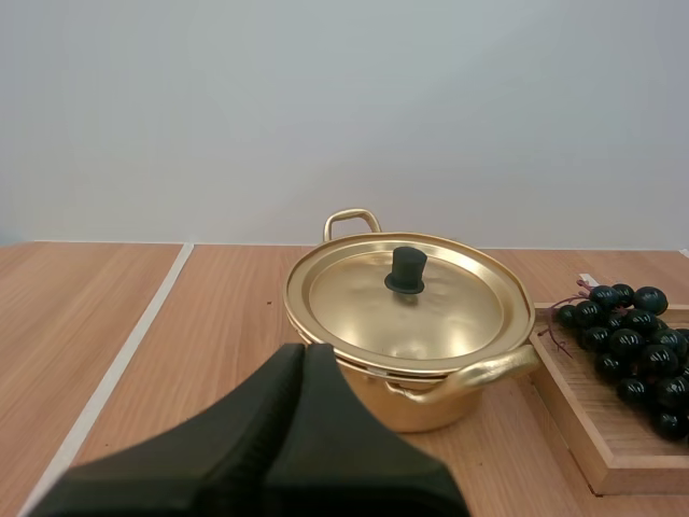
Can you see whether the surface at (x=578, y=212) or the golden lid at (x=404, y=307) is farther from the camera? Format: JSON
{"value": "surface at (x=578, y=212)"}
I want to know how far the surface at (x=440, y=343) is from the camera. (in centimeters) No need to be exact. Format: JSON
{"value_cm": 25}
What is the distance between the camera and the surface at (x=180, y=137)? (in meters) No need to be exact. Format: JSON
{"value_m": 0.43}
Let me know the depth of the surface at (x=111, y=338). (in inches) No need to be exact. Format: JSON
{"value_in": 14}
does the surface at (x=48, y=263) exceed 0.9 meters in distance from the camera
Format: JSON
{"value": false}
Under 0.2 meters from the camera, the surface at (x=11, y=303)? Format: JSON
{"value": false}
